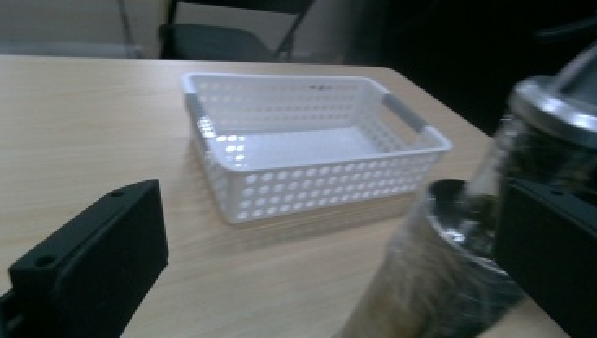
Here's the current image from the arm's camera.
In this image, the depth of the bottle at (438,273) is roughly fourteen centimetres.
The depth of the point at (155,21) exceeds that of the point at (298,296) by one hundred twenty centimetres.
The point at (324,169) lies at roughly thirty-two centimetres from the camera.
The camera is separated from the point at (340,114) by fifty-one centimetres.
In the depth comparison of the point at (210,277) and the point at (374,215), the closer one is the point at (210,277).
